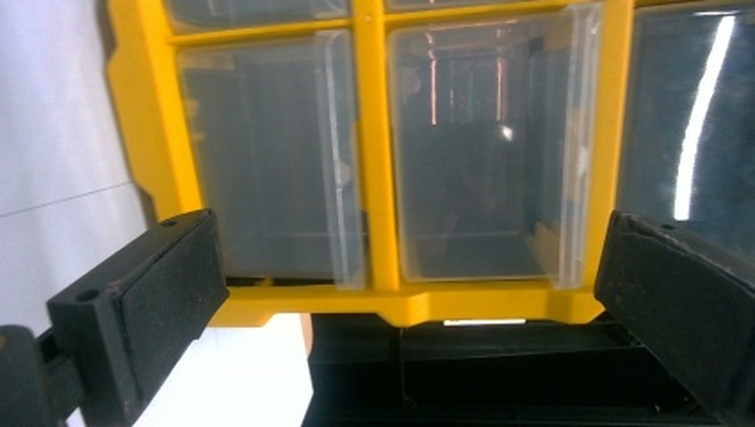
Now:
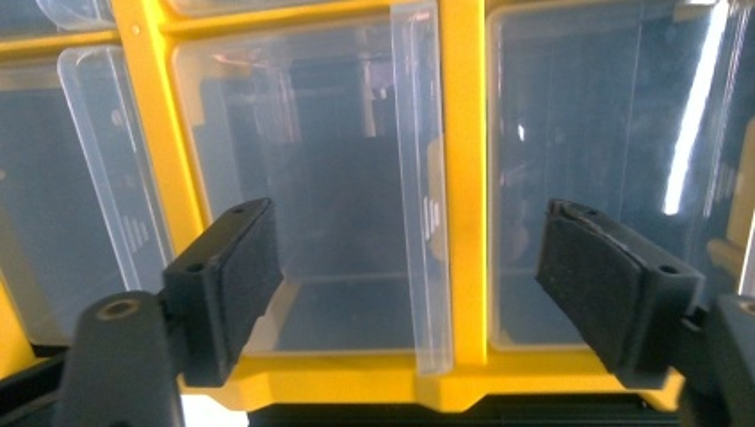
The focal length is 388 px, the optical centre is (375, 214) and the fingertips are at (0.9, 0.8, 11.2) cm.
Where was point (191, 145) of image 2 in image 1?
[392, 113]
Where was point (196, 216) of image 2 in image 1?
[388, 171]
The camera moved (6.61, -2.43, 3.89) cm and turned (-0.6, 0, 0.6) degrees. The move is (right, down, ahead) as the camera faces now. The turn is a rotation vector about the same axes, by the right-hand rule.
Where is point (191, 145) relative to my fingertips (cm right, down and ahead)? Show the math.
In image 1: (392, 113)
Lens distortion: small
With the camera's turn undone = (392, 113) rotated by (0.6, 0, -0.6) degrees = (391, 108)
Parallax in x = 391 - 191 = 200 px
Pixels from centre = 391 - 375 = 16 px
Depth = (focal length × move right - pixels from centre × move ahead) / parallax = (388 × 6.61 - 16 × 3.89) / 200 = (2564.68 - 62.24) / 200 = 2502.44 / 200 = 12.5 cm
Right of the camera = (x - centre x) × depth / focal length = (191 - 375) × 12.5 / 388 = -5.9 cm
Down from the camera = (y - centre y) × depth / focal length = (145 - 214) × 12.5 / 388 = -2.2 cm
From the fingertips = (right, down, depth) - fingertips = (-5.9, -2.2, 12.5) - (0.9, 0.8, 11.2) = (-6.8, -3.0, 1.3) cm
Between the fingers? no
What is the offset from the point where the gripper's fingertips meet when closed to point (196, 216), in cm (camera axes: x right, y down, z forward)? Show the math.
In image 1: (388, 171)
Lens distortion: small
With the camera's turn undone = (388, 171) rotated by (0.6, 0, -0.6) degrees = (388, 167)
Parallax in x = 388 - 196 = 192 px
Pixels from centre = 388 - 375 = 13 px
Depth = (focal length × move right - pixels from centre × move ahead) / parallax = (388 × 6.61 - 13 × 3.89) / 192 = (2564.68 - 50.57) / 192 = 2514.11 / 192 = 13.1 cm
Right of the camera = (x - centre x) × depth / focal length = (196 - 375) × 13.1 / 388 = -6.0 cm
Down from the camera = (y - centre y) × depth / focal length = (216 - 214) × 13.1 / 388 = 0.1 cm
From the fingertips = (right, down, depth) - fingertips = (-6.0, 0.1, 13.1) - (0.9, 0.8, 11.2) = (-6.9, -0.7, 1.9) cm
Between the fingers? no
